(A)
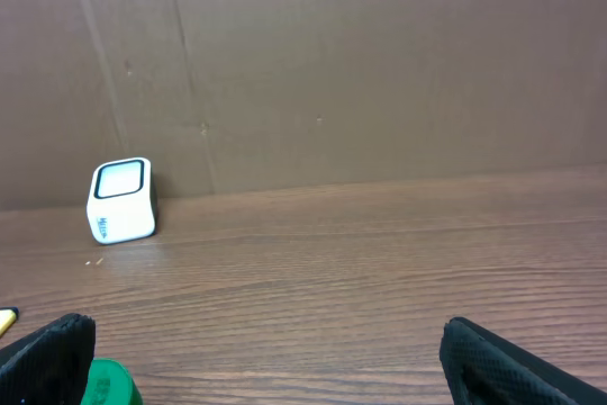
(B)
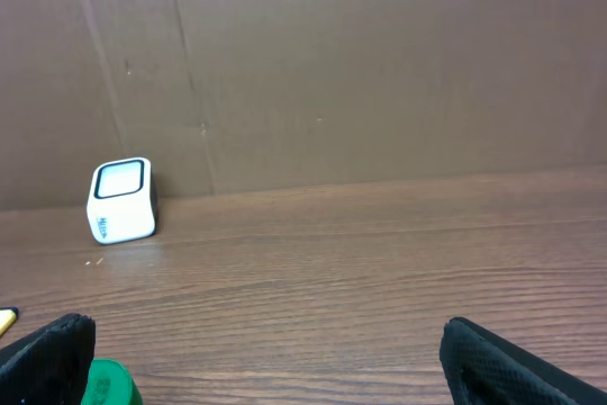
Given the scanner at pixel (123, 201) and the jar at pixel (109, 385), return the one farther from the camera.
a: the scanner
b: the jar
a
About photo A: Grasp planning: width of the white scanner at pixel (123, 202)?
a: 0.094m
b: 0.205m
a
